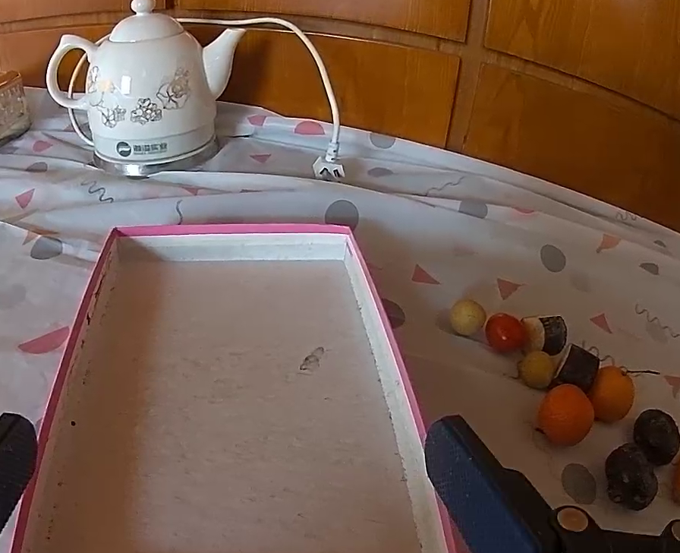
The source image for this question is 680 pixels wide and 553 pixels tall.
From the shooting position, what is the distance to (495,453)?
0.850 ft

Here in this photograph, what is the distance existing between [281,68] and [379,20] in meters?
0.14

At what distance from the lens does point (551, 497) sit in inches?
9.40

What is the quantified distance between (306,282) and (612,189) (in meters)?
0.45

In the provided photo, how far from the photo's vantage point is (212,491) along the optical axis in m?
0.21

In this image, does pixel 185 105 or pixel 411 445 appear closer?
pixel 411 445

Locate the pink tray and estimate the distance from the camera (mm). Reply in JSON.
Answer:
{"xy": [409, 404], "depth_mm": 243}

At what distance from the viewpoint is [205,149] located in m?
0.51

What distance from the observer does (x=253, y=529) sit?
19.6 cm

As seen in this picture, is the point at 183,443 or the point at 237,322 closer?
the point at 183,443

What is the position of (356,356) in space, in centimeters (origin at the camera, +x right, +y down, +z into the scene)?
(1.1, 5.1, 29.7)

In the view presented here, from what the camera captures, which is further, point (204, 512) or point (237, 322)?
point (237, 322)

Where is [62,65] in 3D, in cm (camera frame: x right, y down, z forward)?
(-41.1, -33.5, 57.6)

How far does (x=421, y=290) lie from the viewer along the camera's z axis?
373 mm

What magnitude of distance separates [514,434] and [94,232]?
36.8cm

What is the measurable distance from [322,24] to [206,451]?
487mm

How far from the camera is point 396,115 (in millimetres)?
552

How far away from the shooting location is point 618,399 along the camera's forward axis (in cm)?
27.9
